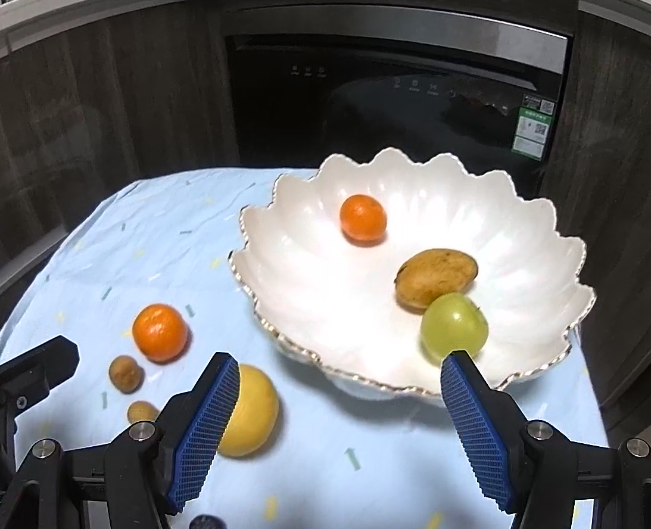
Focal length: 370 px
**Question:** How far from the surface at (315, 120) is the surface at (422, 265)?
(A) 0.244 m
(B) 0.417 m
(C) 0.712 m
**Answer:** (B)

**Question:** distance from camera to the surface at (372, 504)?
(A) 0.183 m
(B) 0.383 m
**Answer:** (A)

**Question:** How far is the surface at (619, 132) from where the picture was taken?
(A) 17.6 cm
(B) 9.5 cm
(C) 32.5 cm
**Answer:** (C)

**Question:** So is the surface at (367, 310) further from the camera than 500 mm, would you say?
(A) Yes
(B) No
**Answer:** (B)

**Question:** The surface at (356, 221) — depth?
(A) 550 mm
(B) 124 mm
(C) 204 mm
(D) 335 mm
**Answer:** (D)

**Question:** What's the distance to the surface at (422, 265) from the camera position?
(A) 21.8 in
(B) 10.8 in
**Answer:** (B)

